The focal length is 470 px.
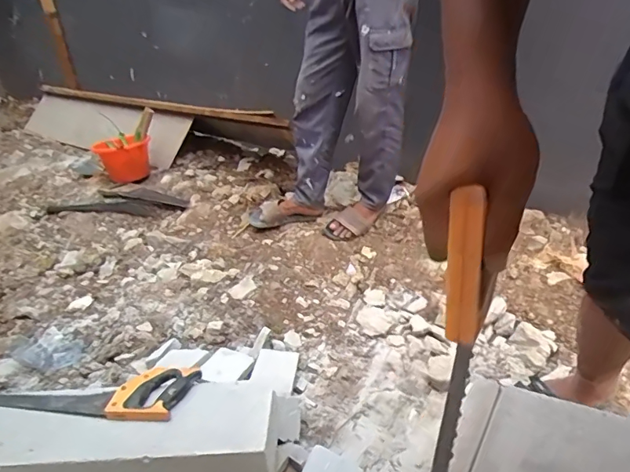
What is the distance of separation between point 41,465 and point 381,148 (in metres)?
1.157

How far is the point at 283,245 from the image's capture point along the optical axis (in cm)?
167.6

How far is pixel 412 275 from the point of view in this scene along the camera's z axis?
1.450 m

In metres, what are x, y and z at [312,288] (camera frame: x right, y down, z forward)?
(-0.006, 0.163, 1.459)

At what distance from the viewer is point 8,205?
2.070 m

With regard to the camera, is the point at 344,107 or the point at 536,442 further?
the point at 344,107

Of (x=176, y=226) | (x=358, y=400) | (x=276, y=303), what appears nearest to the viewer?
(x=358, y=400)

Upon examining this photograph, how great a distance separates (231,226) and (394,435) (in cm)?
104.7

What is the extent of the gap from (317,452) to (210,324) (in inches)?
21.20

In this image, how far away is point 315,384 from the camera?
1.141 m

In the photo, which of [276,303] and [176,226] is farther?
[176,226]

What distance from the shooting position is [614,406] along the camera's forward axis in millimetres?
961

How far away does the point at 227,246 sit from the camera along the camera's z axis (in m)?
1.692

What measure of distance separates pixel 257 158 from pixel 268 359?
134.1 centimetres

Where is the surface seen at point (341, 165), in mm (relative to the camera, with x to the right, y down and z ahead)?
(125, -329, 2190)

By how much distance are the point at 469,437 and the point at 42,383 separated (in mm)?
1015

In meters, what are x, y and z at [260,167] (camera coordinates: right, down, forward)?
(-0.253, -0.319, 2.203)

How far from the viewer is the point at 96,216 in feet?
6.294

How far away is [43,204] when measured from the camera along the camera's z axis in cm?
207.2

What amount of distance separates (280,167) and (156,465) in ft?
5.154

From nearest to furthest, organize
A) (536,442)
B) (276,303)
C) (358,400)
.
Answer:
1. (536,442)
2. (358,400)
3. (276,303)

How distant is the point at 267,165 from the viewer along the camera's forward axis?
221.9cm

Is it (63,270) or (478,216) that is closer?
(478,216)
